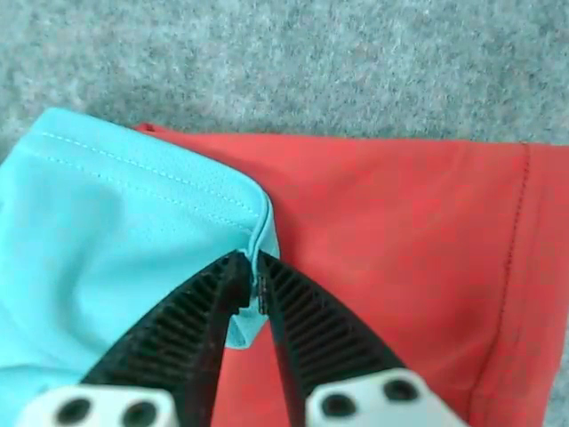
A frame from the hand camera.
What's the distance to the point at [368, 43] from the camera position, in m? 0.148 metres
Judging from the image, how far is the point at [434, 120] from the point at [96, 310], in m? 0.141 metres
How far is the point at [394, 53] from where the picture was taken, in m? 0.150 metres
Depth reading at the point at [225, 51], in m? 0.144 metres
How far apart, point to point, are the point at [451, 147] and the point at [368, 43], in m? 0.048 metres
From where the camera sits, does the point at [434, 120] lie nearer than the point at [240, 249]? no
